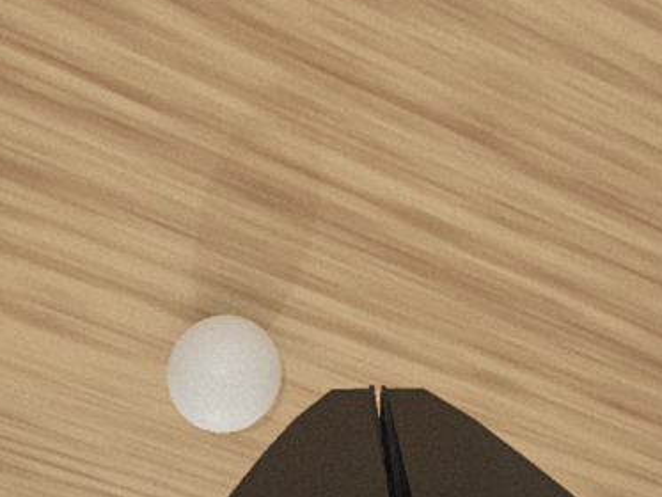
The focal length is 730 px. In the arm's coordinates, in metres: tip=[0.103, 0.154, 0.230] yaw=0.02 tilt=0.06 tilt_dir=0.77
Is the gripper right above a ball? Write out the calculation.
Ball: pixel (224, 373)
Spot straight below the gripper: (319, 138)
Gap right in the picture ≈ -0.035 m
Gap up in the picture ≈ -0.073 m
Picture right, in the arm's axes = (cos(yaw), sin(yaw)) = (cos(0.02), sin(0.02)) = (1.000, 0.020)
Picture up, in the arm's axes = (-sin(yaw), cos(yaw)) = (-0.020, 1.000)
Move = gap right × picture right + gap up × picture up = -0.035 × (1.000, 0.020) + (-0.073) × (-0.020, 1.000) = (-0.034, -0.074) m
Goal = tip + move = (0.103, 0.154) + (-0.034, -0.074) = (0.069, 0.080) m
Length of the move = √((-0.034)² + (-0.074)²) = 0.081 m
Lined up (within 0.02 m)? 0.081 ≥ 0.02, so no
